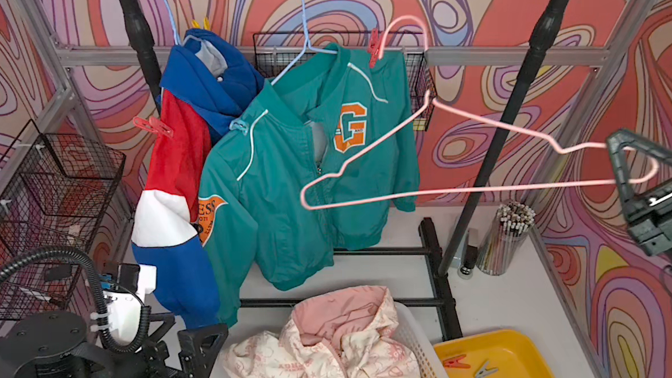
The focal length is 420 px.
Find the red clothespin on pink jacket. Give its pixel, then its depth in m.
(455, 361), 0.918 m
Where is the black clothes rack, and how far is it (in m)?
(445, 262), 0.994 m
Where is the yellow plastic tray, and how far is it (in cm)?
(489, 374), 90.7 cm
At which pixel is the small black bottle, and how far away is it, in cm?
(470, 257), 105.5 cm
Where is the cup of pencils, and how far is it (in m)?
(513, 221), 0.949 m
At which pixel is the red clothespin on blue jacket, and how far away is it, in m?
(160, 127), 0.548 m
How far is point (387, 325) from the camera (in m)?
0.836
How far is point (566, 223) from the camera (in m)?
1.100
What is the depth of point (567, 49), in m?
0.918
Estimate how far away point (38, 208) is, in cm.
82.0
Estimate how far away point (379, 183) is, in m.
0.847
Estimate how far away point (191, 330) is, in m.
0.449
